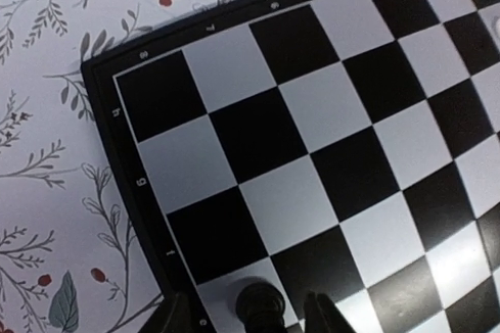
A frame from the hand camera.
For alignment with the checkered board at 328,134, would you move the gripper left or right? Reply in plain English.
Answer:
To center on the checkered board at 328,134, the arm must translate right.
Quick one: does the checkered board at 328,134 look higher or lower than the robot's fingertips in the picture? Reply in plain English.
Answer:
In the picture, the checkered board at 328,134 appears higher than the robot's fingertips.
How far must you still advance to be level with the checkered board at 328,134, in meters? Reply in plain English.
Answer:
Moving straight along its axis, the tool tip reaches the level of the checkered board at 328,134 after 0.067 meters.
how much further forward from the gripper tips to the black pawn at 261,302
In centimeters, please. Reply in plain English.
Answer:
The forward offset of the black pawn at 261,302 from the gripper's fingertips along the gripper's pointing direction is 1.8 centimeters.
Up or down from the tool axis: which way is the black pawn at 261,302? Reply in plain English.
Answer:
In gripper coordinates, the vertical direction toward the black pawn at 261,302 is down.
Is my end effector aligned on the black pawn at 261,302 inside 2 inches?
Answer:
yes
